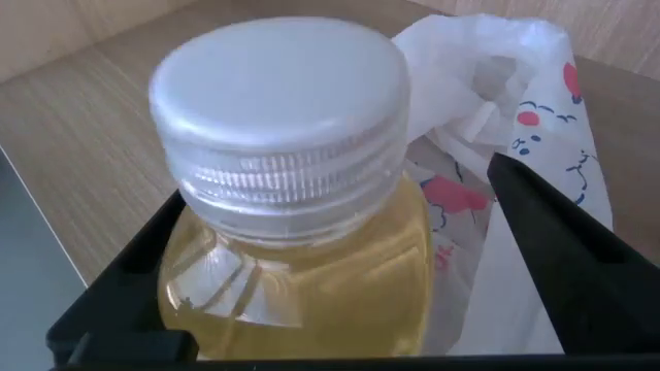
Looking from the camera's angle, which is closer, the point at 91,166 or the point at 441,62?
the point at 441,62

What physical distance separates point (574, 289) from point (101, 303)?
103 mm

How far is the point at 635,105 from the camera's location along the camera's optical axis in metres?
0.306

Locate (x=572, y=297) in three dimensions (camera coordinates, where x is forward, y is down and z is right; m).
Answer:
(0.077, 0.027, 0.058)

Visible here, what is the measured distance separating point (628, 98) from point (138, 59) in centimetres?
54.0

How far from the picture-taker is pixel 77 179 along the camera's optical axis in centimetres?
28.7

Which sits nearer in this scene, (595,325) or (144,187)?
(595,325)

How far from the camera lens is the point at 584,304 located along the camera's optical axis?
74 mm

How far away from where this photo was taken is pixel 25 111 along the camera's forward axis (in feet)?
1.173

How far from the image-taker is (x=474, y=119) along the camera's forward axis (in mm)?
230

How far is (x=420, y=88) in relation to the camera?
21.4 centimetres

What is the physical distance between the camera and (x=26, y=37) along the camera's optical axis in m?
0.377

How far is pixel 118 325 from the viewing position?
0.203 ft

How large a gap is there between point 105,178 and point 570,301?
32.5 centimetres

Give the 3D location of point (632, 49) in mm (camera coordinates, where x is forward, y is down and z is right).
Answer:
(318, -129, 296)

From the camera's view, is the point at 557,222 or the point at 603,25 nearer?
the point at 557,222

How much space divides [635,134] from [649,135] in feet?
0.035

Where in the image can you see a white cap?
[278, 93]
